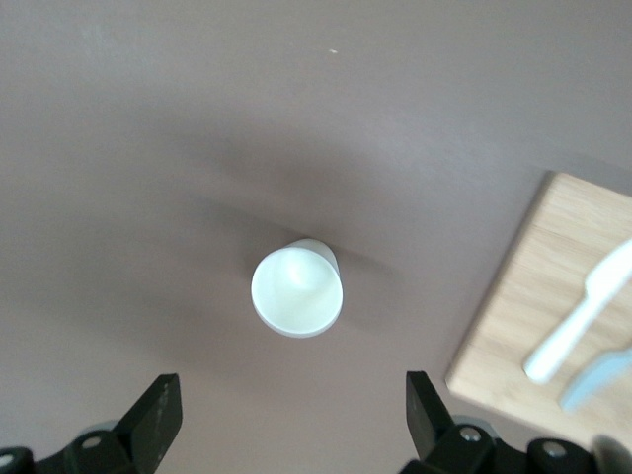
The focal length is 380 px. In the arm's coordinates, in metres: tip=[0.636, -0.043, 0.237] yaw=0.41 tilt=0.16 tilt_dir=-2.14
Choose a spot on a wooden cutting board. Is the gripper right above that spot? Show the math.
Wooden cutting board: at (552, 305)
Going straight down, the gripper lands at: (332, 259)
Error right in the image ≈ 0.207 m
Error up in the image ≈ -0.045 m
Image right, in the arm's axes = (cos(yaw), sin(yaw)) = (cos(0.41), sin(0.41)) = (0.917, 0.399)
Image up, in the arm's axes = (-sin(yaw), cos(yaw)) = (-0.399, 0.917)
Move = error right · image right + error up · image up = 0.207 · (0.917, 0.399) + (-0.045) · (-0.399, 0.917) = (0.208, 0.041) m
Target = tip + move = (0.636, -0.043) + (0.208, 0.041) = (0.844, -0.002) m
Length of the move = √(0.208² + 0.041²) = 0.212 m
Lined up (within 0.02 m)? 0.212 ≥ 0.02, so no
